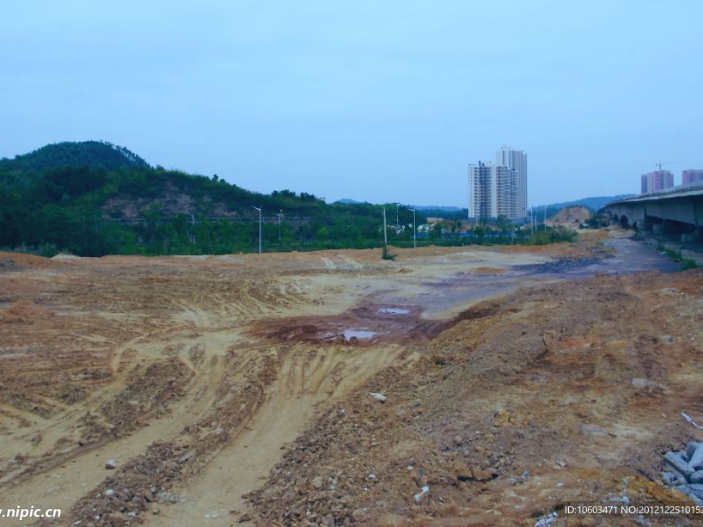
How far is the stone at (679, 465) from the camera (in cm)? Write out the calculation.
Endpoints: (665, 453), (693, 473)
True size ≈ 29.9 cm
Apparent size = √((693 - 665)² + (473 - 453)²) = 34 px
Focal length ≈ 570 px
Depth = focal length × true size / apparent size = 570 × 29.9 / 34 = 501.3 cm
